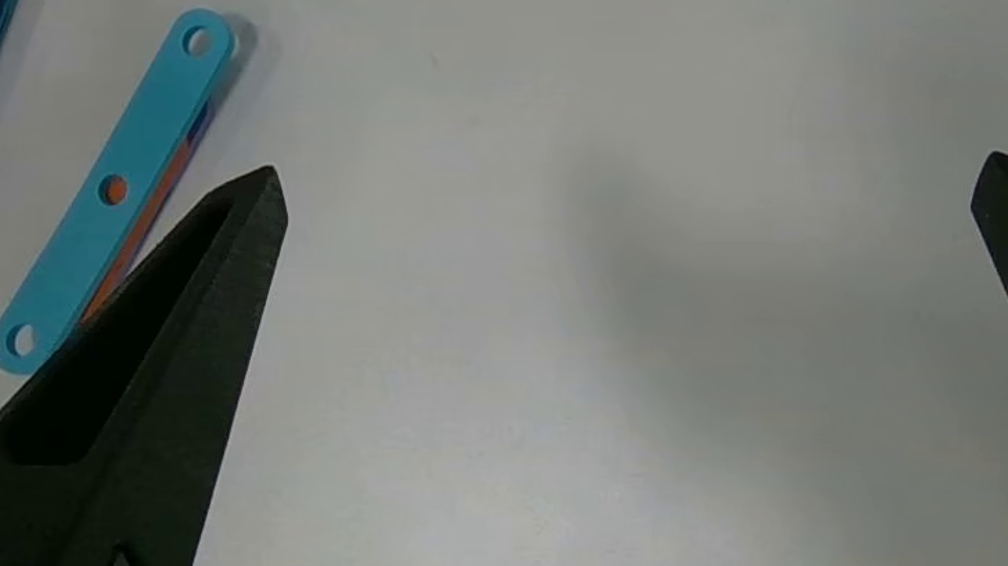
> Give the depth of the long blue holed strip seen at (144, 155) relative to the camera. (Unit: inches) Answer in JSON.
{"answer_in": 10.3}
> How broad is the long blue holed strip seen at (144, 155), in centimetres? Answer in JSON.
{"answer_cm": 2.2}
